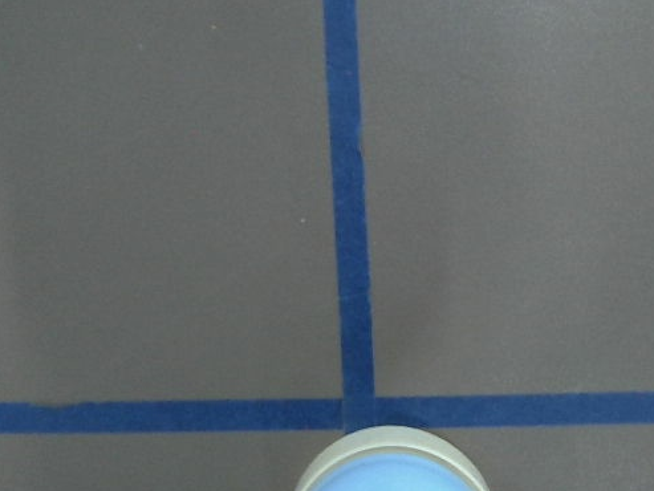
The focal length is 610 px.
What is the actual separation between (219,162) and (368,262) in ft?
0.180

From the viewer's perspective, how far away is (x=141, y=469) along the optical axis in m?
0.197

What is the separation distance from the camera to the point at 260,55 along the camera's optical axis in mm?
185

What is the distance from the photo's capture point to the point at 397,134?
184 mm

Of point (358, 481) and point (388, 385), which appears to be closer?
point (358, 481)

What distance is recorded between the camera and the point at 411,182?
184mm

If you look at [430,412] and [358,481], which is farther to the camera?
[430,412]

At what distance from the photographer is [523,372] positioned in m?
0.186

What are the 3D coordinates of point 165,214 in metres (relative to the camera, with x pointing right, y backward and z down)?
(-0.050, -0.191, -0.010)

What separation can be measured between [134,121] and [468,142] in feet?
0.336

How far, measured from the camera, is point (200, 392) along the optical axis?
0.636 feet

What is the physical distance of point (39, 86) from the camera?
0.627ft

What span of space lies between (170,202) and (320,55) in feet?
0.211

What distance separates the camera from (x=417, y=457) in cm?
17.2

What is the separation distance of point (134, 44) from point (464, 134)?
104mm

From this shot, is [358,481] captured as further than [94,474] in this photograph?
No

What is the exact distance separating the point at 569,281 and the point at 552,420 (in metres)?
0.043

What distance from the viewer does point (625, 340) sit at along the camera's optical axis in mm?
183

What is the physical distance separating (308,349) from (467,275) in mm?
54

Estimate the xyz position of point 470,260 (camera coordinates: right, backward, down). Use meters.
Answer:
(0.044, -0.185, 0.005)

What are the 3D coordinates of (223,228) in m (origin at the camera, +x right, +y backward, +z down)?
(-0.032, -0.190, -0.005)
